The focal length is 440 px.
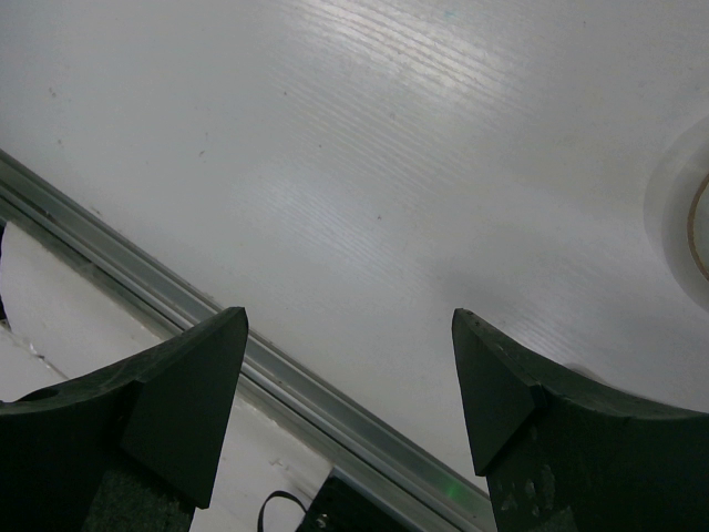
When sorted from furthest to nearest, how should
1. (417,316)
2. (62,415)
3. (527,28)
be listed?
(417,316), (527,28), (62,415)

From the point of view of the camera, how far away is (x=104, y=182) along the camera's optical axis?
0.370 metres

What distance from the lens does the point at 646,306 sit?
0.758ft

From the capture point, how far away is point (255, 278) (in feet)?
1.092

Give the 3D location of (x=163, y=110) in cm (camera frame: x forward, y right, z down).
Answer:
(32.3, -15.1, -11.4)

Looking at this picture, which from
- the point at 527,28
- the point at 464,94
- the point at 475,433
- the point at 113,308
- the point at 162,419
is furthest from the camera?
the point at 113,308

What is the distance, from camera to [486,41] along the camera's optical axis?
0.227 metres

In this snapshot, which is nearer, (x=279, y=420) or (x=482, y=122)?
(x=482, y=122)

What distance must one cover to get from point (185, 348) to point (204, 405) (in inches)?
0.72

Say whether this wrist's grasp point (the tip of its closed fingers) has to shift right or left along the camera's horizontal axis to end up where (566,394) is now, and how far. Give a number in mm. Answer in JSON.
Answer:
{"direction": "right", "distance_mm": 42}

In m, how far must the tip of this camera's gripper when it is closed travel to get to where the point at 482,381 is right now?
0.054

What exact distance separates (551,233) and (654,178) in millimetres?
55

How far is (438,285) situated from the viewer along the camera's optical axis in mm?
275

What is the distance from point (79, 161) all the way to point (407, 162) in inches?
11.75

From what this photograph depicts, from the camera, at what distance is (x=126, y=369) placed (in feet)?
0.299

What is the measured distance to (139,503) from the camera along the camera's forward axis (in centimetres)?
8.1

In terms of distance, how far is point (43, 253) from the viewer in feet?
1.387

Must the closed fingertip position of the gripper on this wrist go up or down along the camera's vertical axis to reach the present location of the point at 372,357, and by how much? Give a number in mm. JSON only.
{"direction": "down", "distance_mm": 48}

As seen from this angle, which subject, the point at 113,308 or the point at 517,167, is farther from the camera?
the point at 113,308

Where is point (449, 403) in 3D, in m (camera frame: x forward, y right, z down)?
(0.296, 0.058, 0.096)

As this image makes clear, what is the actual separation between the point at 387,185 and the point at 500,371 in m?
0.189

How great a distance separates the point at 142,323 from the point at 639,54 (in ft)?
1.357

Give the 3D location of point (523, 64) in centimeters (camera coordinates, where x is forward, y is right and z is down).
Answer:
(22.3, 8.2, -10.2)

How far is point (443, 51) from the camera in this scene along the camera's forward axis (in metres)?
0.236

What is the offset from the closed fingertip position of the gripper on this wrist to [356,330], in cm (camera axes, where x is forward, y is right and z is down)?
(16.0, 0.0, 2.9)

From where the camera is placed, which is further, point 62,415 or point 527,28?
point 527,28

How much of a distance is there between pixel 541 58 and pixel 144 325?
1.232 ft
